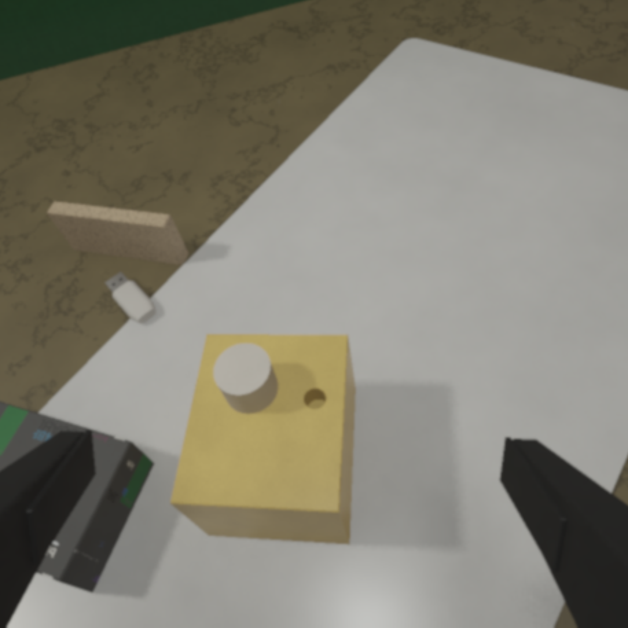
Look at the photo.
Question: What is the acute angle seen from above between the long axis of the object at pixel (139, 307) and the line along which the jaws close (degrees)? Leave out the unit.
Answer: 48

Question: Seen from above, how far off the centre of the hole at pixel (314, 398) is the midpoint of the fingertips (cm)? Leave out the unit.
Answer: 5.4

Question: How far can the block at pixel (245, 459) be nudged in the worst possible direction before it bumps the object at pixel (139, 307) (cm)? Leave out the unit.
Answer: 7.3

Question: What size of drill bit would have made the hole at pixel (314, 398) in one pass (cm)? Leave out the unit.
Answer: 1.0

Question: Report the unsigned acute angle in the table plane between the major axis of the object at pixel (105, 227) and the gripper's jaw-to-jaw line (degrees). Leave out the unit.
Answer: 15

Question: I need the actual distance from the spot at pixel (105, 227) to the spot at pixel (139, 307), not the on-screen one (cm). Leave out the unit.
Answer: 5.8

